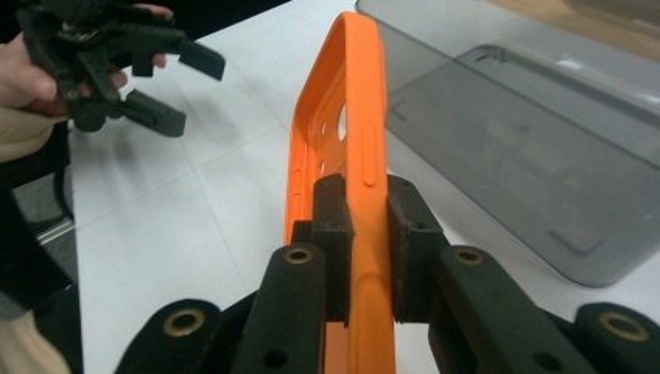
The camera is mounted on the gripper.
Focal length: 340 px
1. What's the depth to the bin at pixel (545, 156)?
0.16 m
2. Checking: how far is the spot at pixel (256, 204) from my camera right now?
0.27 m
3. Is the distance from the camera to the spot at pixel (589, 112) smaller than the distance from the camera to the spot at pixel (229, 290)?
no
